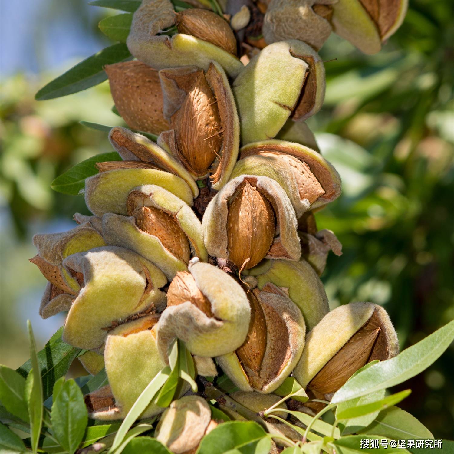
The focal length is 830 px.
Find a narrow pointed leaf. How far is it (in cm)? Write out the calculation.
Position in the image: (85, 73)
Opposite edges: (37, 100), (126, 49)
Span in the image = sqrt((126 - 37)**2 + (100 - 49)**2) = 103 px
True span ~ 4.4 cm
Depth = focal length * true span / span in the image = 830 * 4.4 / 103 = 35.5 cm
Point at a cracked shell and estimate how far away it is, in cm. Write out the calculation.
Position in the image: (201, 120)
Opposite edges: (188, 67), (217, 189)
Span in the image = sqrt((217 - 188)**2 + (189 - 67)**2) = 125 px
True span ~ 4.5 cm
Depth = focal length * true span / span in the image = 830 * 4.5 / 125 = 29.9 cm
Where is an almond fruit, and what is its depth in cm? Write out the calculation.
Position in the image: (198, 128)
Opposite edges: (197, 176), (201, 71)
Span in the image = sqrt((201 - 197)**2 + (176 - 71)**2) = 105 px
True span ~ 3.7 cm
Depth = focal length * true span / span in the image = 830 * 3.7 / 105 = 29.2 cm
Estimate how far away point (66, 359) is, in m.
0.30
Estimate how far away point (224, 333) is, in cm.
25.6
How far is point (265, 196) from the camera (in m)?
0.28
